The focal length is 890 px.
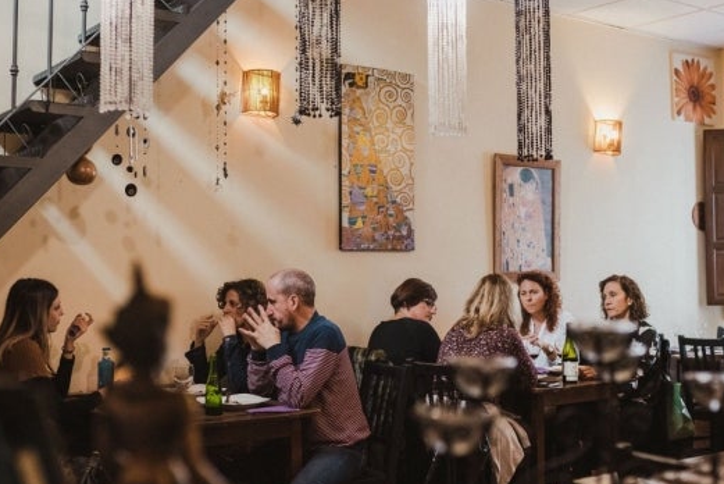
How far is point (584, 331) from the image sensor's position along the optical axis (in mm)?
1779

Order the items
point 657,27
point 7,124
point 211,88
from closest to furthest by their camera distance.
point 7,124 → point 211,88 → point 657,27

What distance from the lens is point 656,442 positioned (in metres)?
5.10

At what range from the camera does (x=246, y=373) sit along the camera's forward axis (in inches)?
181

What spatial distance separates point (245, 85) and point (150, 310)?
494cm

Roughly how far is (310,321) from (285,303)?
14cm

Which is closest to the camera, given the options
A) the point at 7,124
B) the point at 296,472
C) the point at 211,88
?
the point at 296,472

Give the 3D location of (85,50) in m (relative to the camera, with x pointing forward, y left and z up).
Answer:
(4.40, 1.37, 0.95)

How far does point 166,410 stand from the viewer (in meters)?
0.91

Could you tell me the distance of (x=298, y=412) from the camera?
376cm

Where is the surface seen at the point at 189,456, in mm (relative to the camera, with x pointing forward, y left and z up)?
(978, 189, -236)

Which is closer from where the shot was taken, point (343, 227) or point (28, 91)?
point (28, 91)

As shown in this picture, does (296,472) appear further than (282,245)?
No

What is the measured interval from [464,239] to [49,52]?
3438mm

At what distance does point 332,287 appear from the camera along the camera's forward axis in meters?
6.06

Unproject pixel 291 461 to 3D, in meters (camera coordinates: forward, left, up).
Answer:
(3.79, 0.30, -0.93)

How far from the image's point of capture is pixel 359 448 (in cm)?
398

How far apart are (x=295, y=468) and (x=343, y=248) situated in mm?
2501

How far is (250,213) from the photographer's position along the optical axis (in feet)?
18.9

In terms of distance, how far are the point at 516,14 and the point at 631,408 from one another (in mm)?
2284

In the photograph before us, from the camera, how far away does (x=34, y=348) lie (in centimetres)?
396

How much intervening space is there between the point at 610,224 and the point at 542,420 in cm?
344

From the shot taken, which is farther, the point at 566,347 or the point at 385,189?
the point at 385,189
